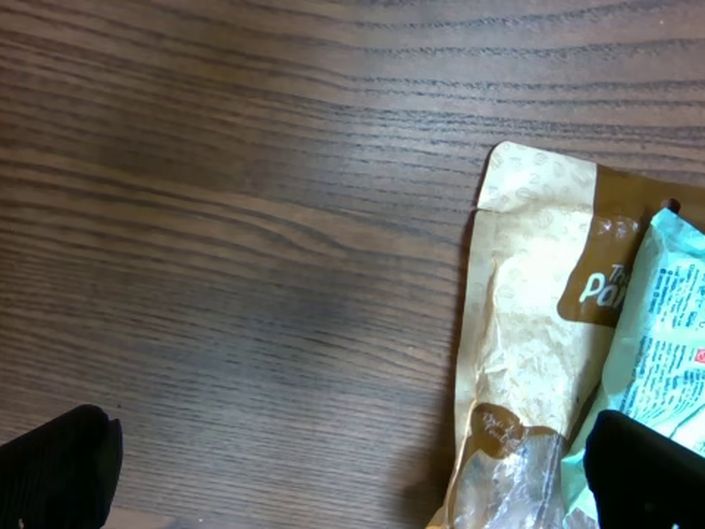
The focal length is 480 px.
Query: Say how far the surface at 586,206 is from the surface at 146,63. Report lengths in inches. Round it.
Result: 7 inches
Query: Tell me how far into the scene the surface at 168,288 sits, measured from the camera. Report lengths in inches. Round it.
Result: 8 inches
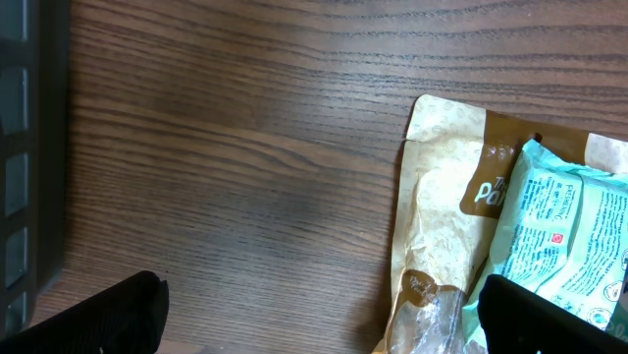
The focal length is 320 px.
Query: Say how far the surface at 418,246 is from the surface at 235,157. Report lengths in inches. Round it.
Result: 5 inches
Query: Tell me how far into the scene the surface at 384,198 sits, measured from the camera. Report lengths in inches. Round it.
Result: 8 inches
